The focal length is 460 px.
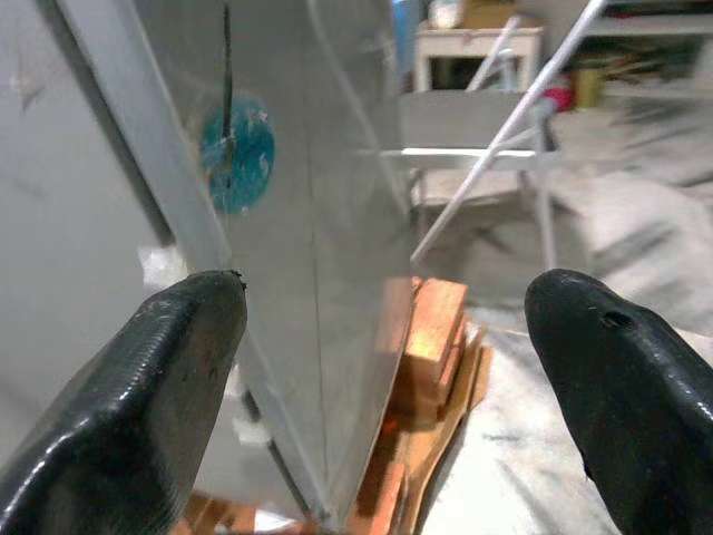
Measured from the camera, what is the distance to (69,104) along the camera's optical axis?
23.3 cm

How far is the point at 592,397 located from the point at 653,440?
0.047ft

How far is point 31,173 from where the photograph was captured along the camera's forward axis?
11.09 inches

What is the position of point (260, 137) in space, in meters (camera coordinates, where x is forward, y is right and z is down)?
(0.311, -0.067, -0.089)

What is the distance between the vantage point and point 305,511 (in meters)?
0.574

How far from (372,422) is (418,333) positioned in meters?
0.219

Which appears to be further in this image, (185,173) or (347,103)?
(347,103)

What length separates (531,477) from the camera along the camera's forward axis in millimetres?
801

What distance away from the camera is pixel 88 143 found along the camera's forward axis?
0.247 metres

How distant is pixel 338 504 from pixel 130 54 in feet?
1.755

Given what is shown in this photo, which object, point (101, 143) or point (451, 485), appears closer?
point (101, 143)

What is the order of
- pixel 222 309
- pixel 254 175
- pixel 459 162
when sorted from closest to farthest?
pixel 222 309 → pixel 254 175 → pixel 459 162

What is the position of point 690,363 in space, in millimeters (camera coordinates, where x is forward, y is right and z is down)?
(62, 46, 13)

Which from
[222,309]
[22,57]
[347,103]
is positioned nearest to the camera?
[222,309]

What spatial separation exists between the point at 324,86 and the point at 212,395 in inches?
14.51

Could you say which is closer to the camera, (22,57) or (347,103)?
(22,57)

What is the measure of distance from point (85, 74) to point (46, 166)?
0.261 feet

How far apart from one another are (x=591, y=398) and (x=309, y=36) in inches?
14.37

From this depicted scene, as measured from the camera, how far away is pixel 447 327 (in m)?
0.843

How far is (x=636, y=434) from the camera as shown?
0.066 m

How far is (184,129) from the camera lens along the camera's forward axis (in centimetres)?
25.1

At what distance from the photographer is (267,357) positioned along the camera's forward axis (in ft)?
1.198

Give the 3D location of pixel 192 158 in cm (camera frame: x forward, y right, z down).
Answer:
(25.8, -9.5, -6.2)
